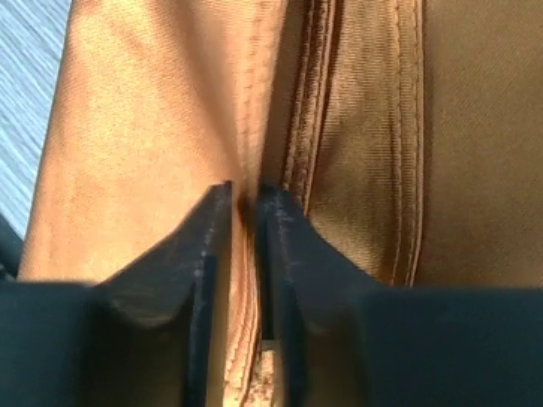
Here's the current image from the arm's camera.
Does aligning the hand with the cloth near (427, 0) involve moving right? Yes.
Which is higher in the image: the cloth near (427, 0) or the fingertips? The cloth near (427, 0).
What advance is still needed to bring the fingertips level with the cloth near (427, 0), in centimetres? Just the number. 2.1
